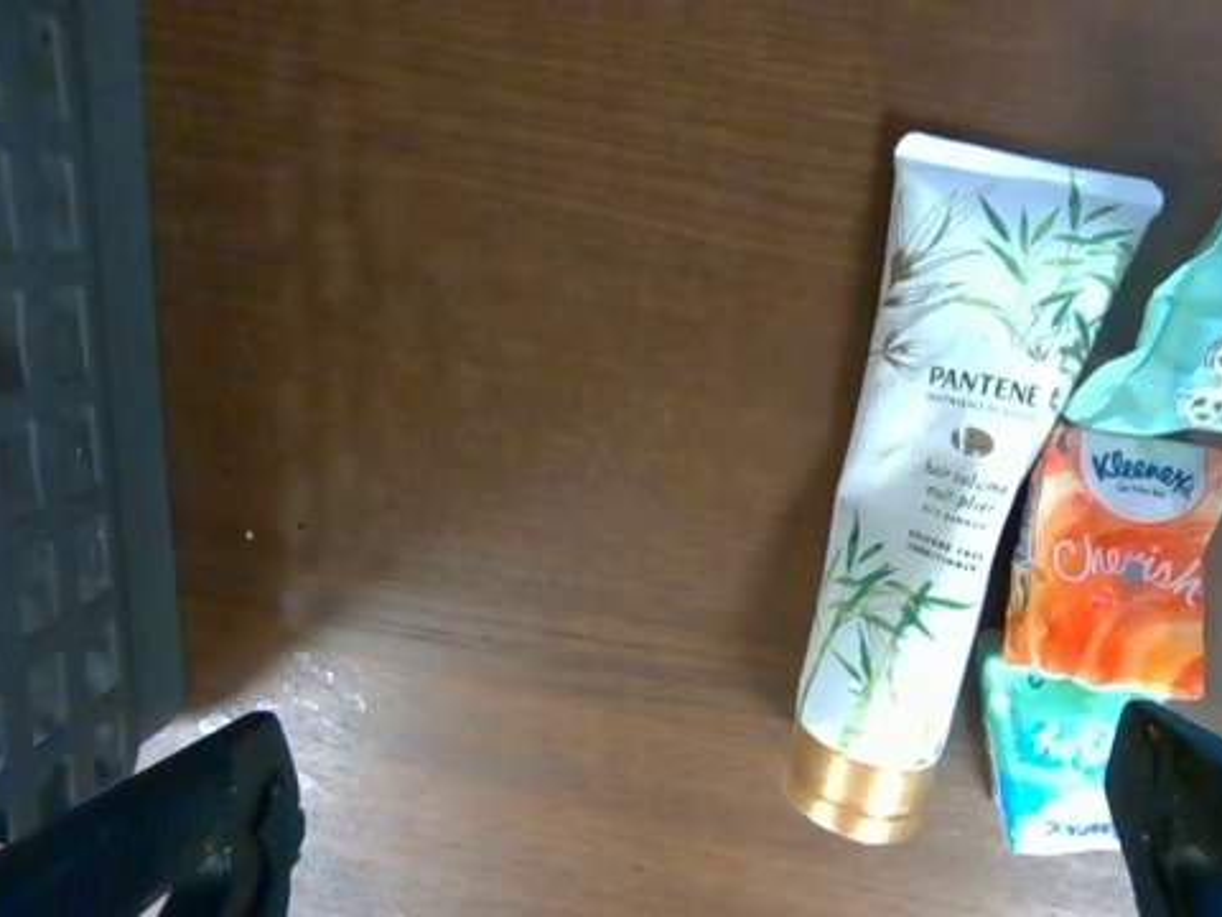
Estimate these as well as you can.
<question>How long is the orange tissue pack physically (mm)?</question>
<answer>Around 73 mm, longest side.</answer>
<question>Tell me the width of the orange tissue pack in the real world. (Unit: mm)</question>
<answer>50 mm wide.</answer>
